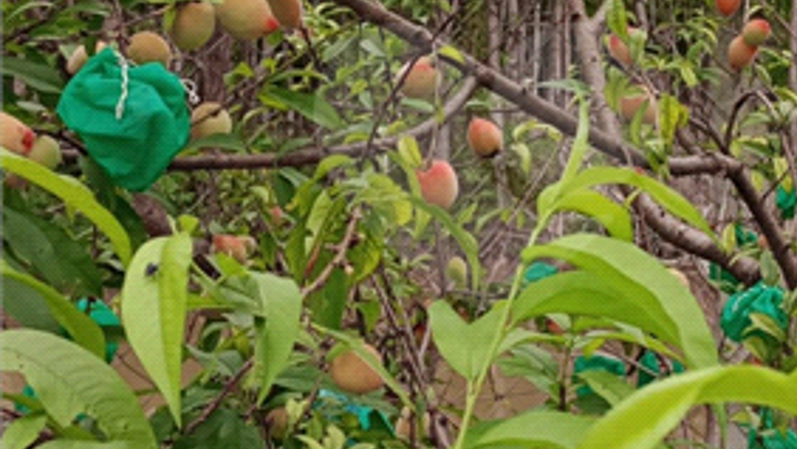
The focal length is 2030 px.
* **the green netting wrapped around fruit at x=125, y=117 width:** 0.08 meters
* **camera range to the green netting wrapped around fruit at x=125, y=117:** 1.22 meters
